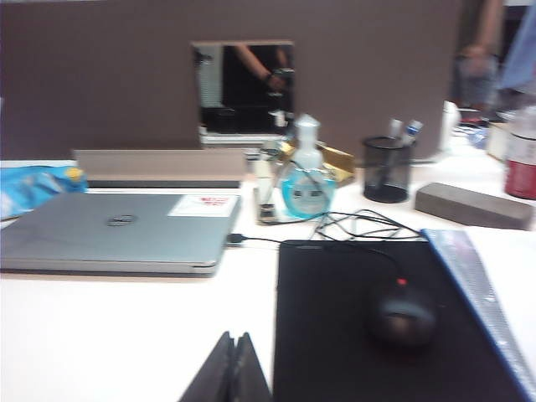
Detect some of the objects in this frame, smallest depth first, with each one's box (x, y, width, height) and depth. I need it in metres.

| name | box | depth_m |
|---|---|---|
| black mouse pad | [273, 240, 255, 162] | 0.335 |
| black computer mouse | [366, 278, 72, 70] | 0.339 |
| clear plastic ruler | [423, 229, 113, 173] | 0.468 |
| silver laptop | [0, 193, 240, 83] | 0.511 |
| gray eraser block | [415, 183, 118, 46] | 0.562 |
| blue hand sanitizer bottle | [281, 115, 55, 104] | 0.580 |
| pen | [401, 120, 22, 26] | 0.623 |
| black mesh pen holder | [363, 137, 49, 66] | 0.642 |
| blue plastic package | [0, 166, 88, 54] | 0.659 |
| pen | [388, 119, 15, 20] | 0.684 |
| square mirror | [193, 41, 102, 104] | 0.773 |
| blue plastic package | [467, 127, 21, 22] | 1.026 |

